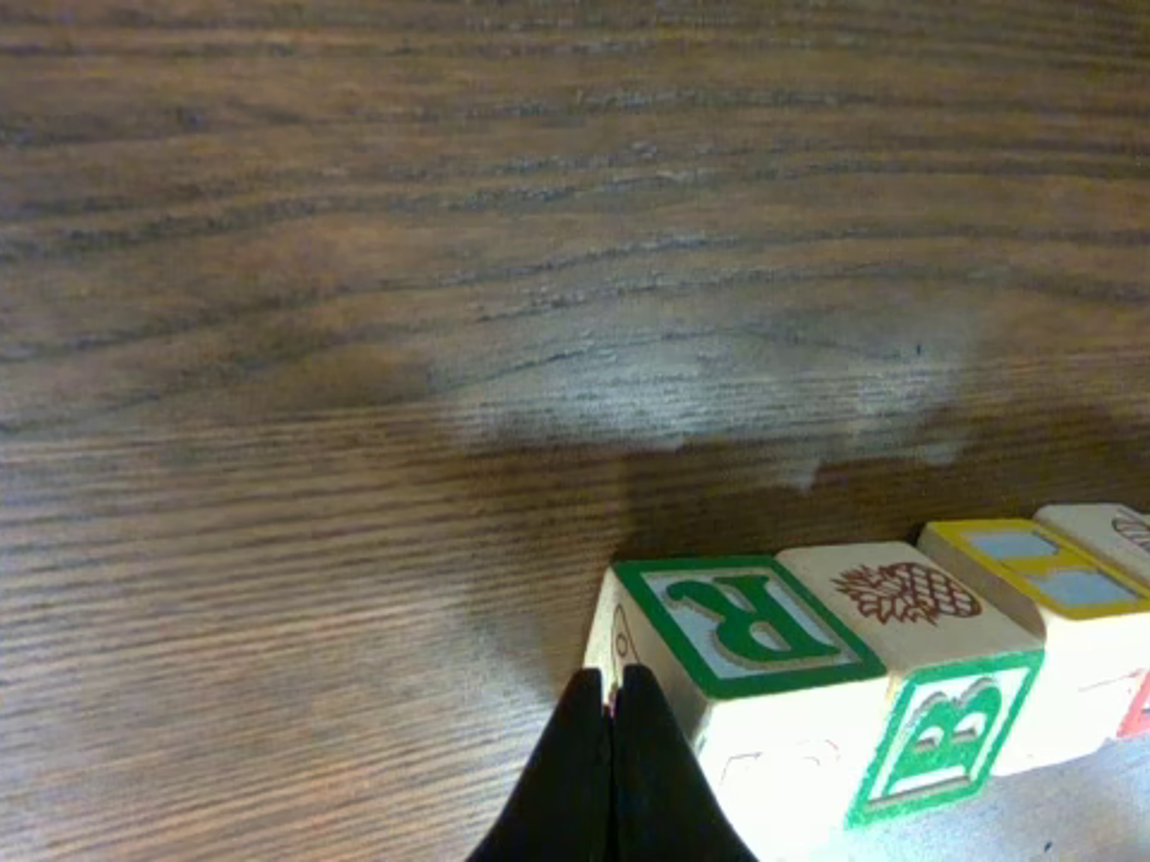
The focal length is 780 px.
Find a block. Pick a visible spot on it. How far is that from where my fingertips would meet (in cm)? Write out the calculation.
Where the fingertips would meet: pixel (612, 708), depth ≈ 9.5 cm
Block: pixel (1079, 602), depth ≈ 12.0 cm
Ahead = object depth - fingertip depth = 12.0 - 9.5 = 2.5 cm
Right of the fingertips ≈ 7.3 cm
Down from the fingertips ≈ -0.7 cm
Total distance = √(ahead² + right² + down²) = √(2.5² + 7.3² + (-0.7)²) = 7.7 cm
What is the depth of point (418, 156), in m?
0.081
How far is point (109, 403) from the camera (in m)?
0.079
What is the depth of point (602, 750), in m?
0.077
